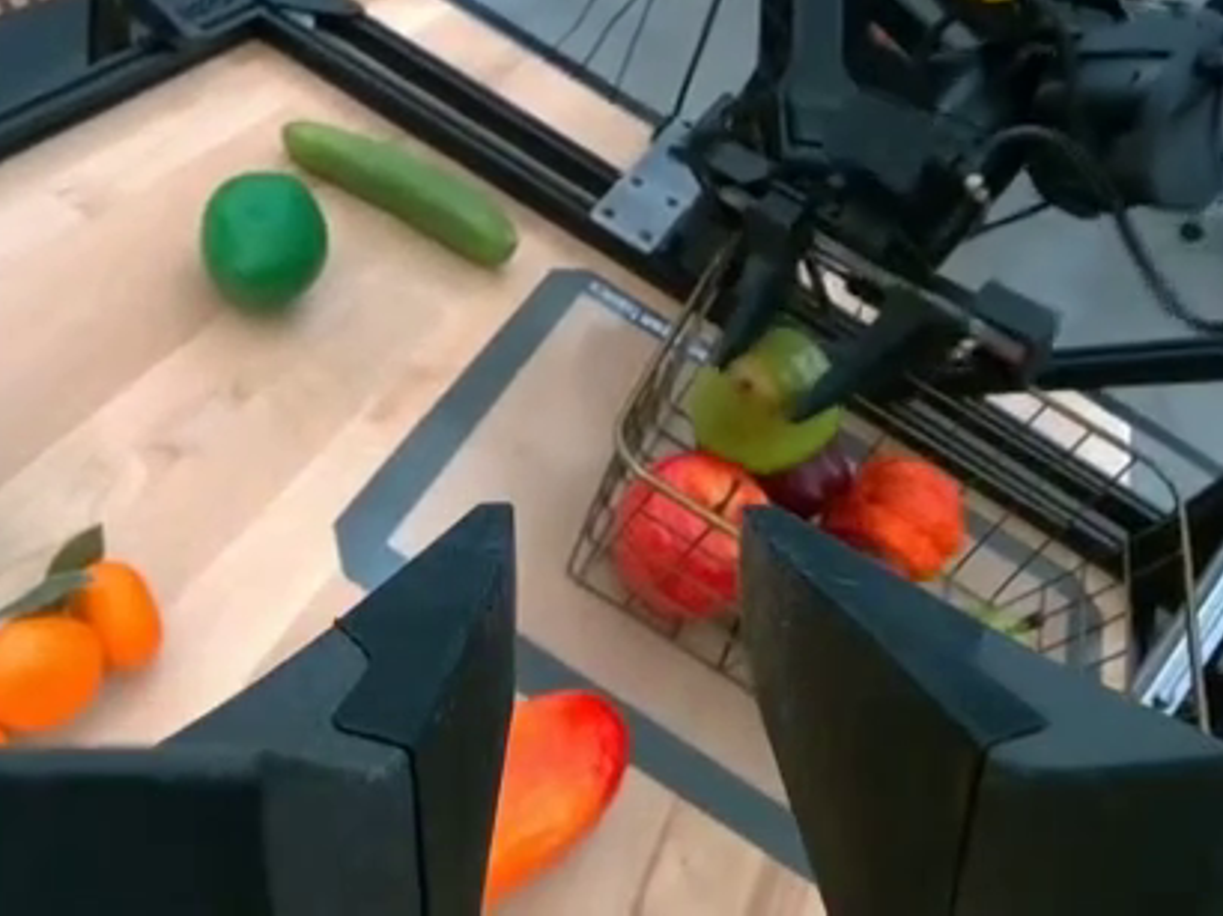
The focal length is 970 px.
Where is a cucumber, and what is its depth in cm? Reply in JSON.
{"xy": [431, 198], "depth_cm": 60.7}
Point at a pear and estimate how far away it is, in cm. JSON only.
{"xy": [744, 395], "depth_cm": 47.4}
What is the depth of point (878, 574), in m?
0.09
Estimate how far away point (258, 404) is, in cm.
49.9
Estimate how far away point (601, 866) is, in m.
0.41
